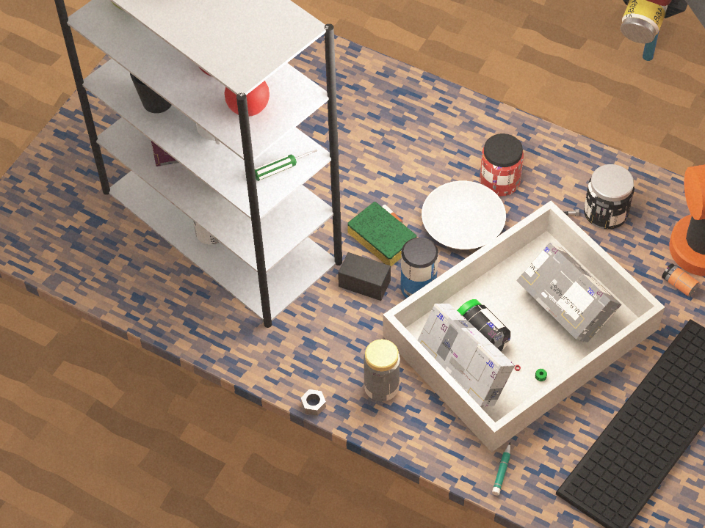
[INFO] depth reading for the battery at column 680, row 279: 9 feet
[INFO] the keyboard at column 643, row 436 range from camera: 9 feet
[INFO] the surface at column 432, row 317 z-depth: 9 feet
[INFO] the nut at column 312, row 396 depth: 9 feet
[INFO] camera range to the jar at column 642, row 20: 10 feet
